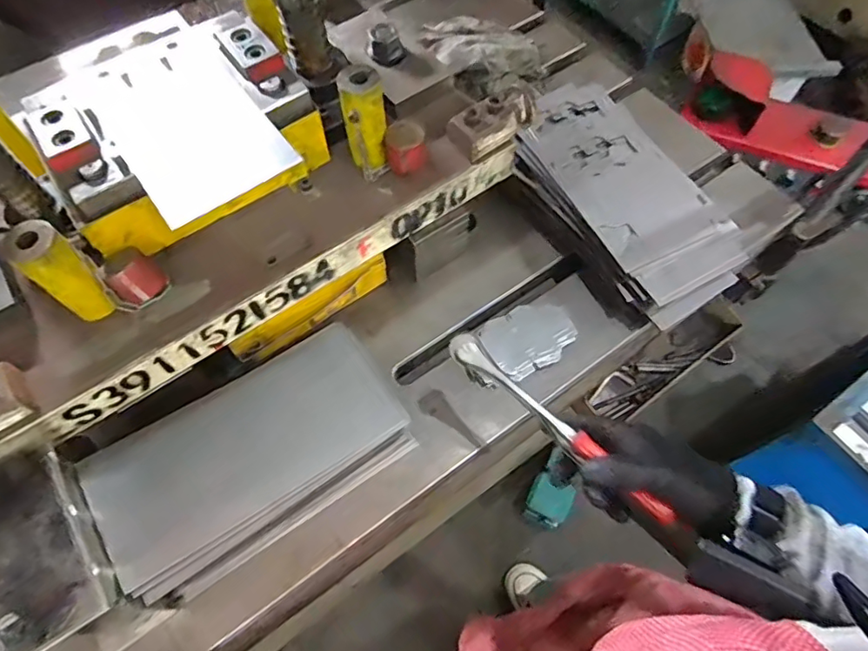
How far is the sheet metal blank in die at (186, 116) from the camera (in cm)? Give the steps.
Edges: (130, 52), (238, 197)
True size ≈ 16.1 cm
Size in pixels = √((238 − 130)² + (197 − 52)²) = 181 px
Focal length ≈ 540 px
Distance from the camera = focal length × true size ÷ size in pixels = 540 × 16.1 ÷ 181 = 48.0 cm
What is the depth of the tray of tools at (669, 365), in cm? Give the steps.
Edges: (588, 410), (736, 312)
True size ≈ 28.9 cm
Size in pixels = √((736 − 588)² + (410 − 312)²) = 178 px
Distance from the camera = focal length × true size ÷ size in pixels = 540 × 28.9 ÷ 178 = 87.7 cm
